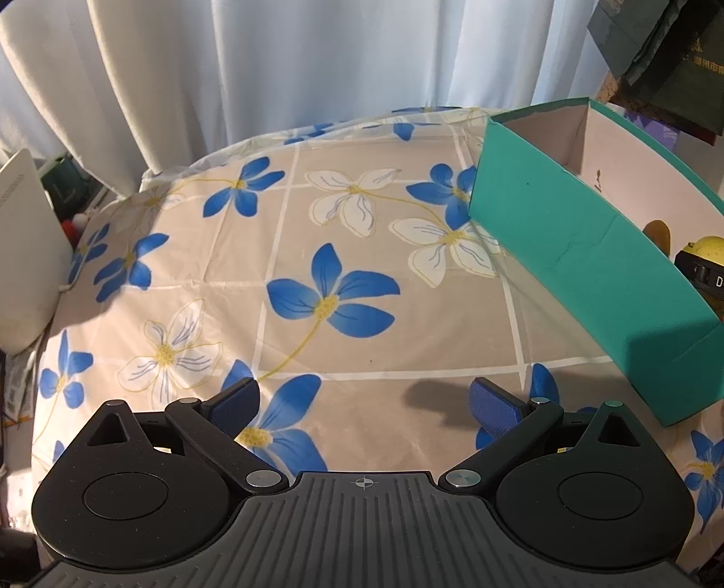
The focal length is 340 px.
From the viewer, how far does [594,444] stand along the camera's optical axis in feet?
0.201

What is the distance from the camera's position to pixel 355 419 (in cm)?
21.9

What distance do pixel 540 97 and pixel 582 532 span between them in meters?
0.631

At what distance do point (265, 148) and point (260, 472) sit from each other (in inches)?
17.09

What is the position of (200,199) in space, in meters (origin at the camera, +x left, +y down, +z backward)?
(0.192, -0.118, -0.359)

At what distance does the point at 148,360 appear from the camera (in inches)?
9.76

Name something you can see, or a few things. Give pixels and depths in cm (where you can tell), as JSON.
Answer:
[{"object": "box", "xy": [579, 253], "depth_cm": 21.4}, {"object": "pear", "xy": [706, 249]}]

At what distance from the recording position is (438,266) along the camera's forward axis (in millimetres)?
284

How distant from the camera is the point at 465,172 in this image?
1.153ft

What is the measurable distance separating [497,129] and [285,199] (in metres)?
0.224

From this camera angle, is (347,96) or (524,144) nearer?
(524,144)

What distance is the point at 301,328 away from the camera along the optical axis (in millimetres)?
259

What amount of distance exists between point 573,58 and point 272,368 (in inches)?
25.34

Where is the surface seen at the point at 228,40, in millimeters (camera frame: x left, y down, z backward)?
(165, -318, -303)

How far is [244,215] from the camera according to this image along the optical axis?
335 mm

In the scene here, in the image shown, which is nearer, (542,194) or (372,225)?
(542,194)

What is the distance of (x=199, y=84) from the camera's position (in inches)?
14.10
